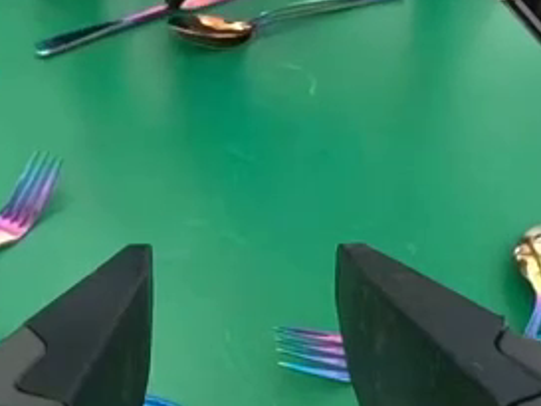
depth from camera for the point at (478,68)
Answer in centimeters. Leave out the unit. 47.3
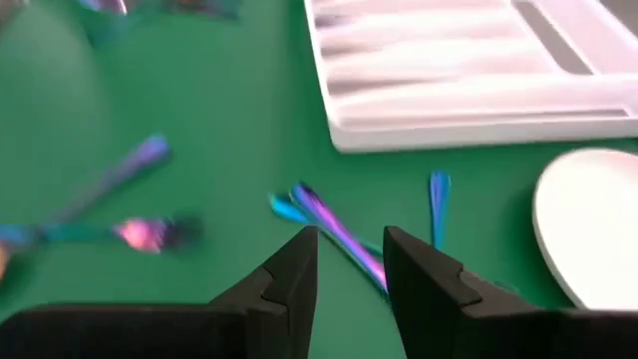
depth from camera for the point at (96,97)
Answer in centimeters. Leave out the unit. 32.2
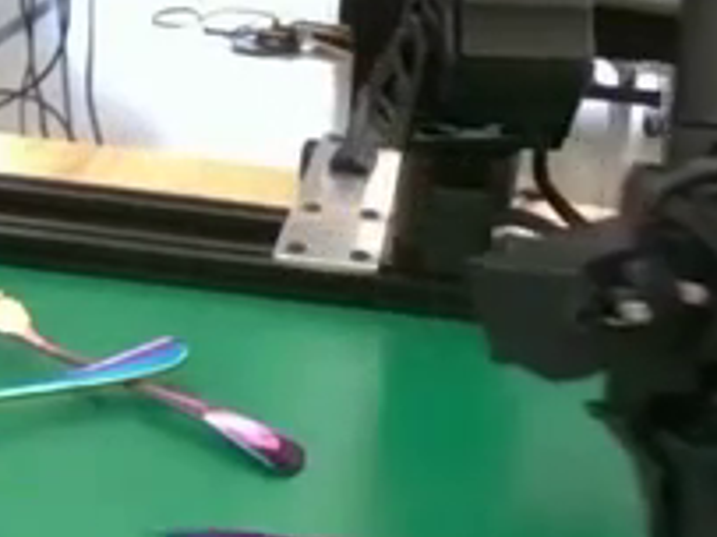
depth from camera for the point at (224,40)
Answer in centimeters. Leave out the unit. 384.9
